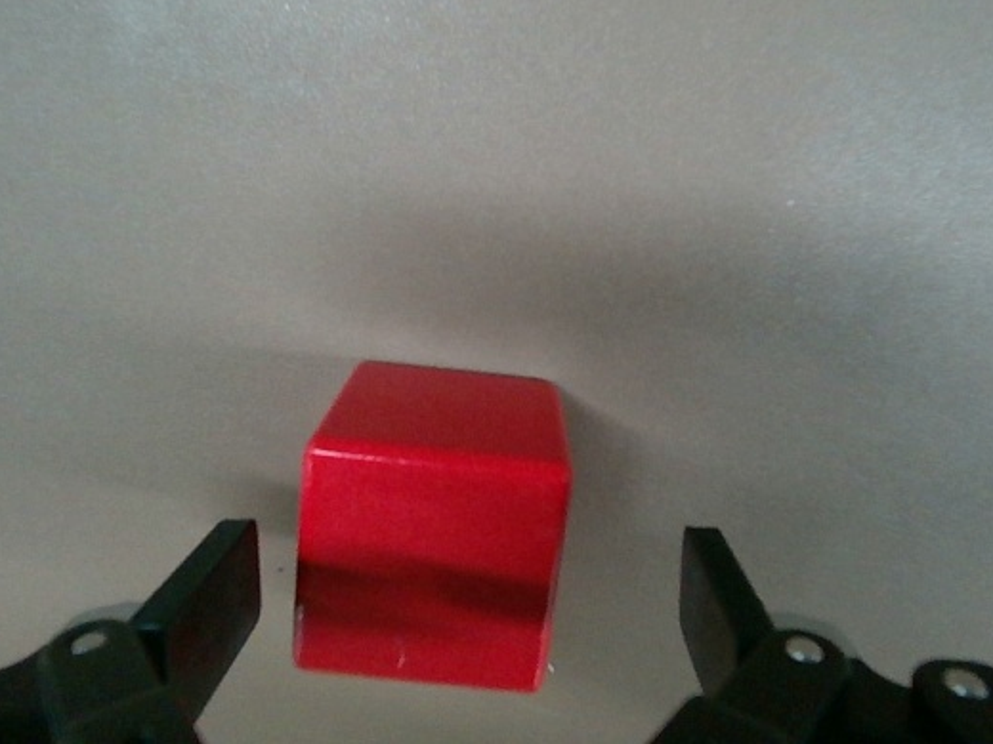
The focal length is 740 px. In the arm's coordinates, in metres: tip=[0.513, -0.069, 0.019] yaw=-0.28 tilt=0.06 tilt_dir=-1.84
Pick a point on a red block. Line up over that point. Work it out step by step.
Red block: pixel (438, 525)
Going straight down, the gripper lands at: (471, 573)
Gap right in the image ≈ -0.002 m
Gap up in the image ≈ 0.026 m
Image right, in the arm's axes = (cos(yaw), sin(yaw)) = (cos(-0.28), sin(-0.28)) = (0.961, -0.276)
Image up, in the arm's axes = (-sin(yaw), cos(yaw)) = (0.276, 0.961)
Move = gap right × image right + gap up × image up = -0.002 × (0.961, -0.276) + 0.026 × (0.276, 0.961) = (0.005, 0.026) m
Target = tip + move = (0.513, -0.069) + (0.005, 0.026) = (0.518, -0.043) m
Distance to move = √(0.005² + 0.026²) = 0.026 m
Already lined up (within 0.02 m)? 0.026 ≥ 0.02, so no
